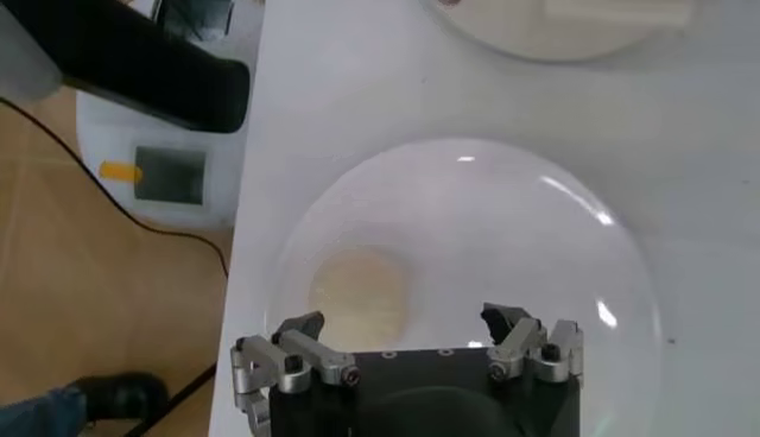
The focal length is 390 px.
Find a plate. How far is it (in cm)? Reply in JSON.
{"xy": [558, 238], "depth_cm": 33.1}
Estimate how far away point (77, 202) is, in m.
1.101
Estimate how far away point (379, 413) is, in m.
0.130
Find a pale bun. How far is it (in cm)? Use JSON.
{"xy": [359, 291], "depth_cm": 33.0}
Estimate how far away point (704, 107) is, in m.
0.351
